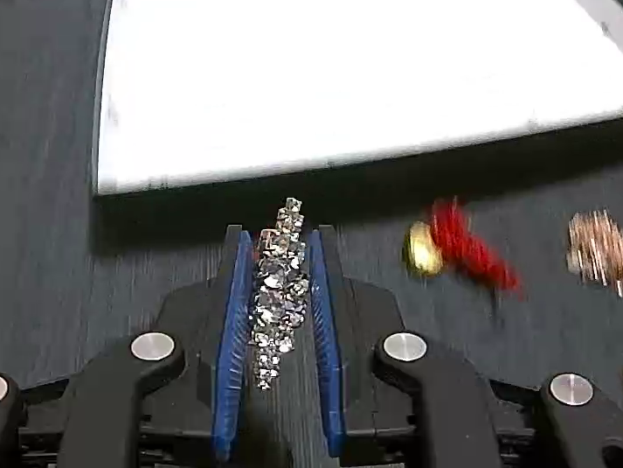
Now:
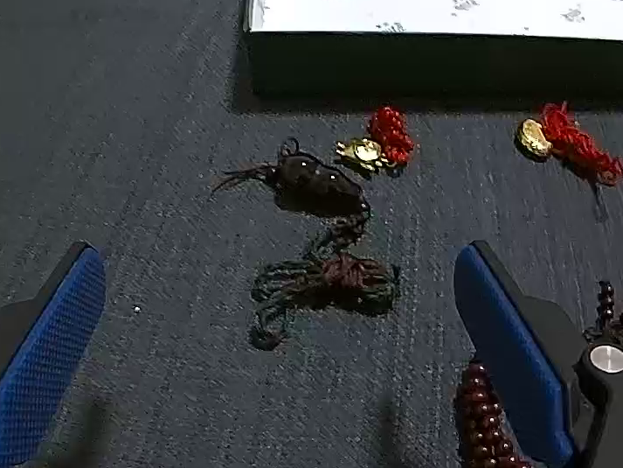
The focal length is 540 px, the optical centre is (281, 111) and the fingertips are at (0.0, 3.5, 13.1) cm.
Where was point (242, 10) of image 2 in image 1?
[90, 143]
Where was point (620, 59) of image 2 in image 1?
[518, 144]
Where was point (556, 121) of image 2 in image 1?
[446, 225]
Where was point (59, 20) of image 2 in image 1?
out of view
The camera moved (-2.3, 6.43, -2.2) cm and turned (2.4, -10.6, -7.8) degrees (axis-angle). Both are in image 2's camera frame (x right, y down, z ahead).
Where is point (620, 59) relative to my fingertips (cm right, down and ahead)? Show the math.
Match in image 1: (518, 144)
Lens distortion: too large to triangulate
Depth ≈ 22.1 cm
Right of the camera ≈ 16.3 cm
Down from the camera ≈ -2.5 cm
From the fingertips = (right, down, depth) - fingertips = (16.3, -2.5, 22.1) - (0.0, 3.5, 13.1) = (16.3, -6.0, 9.0) cm
Between the fingers? no
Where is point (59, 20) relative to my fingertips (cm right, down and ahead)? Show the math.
Match in image 1: out of view, so can't triangulate
Depth ≈ 30.4 cm
Right of the camera ≈ -13.4 cm
Down from the camera ≈ -5.5 cm
From the fingertips = (right, down, depth) - fingertips = (-13.4, -5.5, 30.4) - (0.0, 3.5, 13.1) = (-13.4, -9.0, 17.3) cm
Between the fingers? no
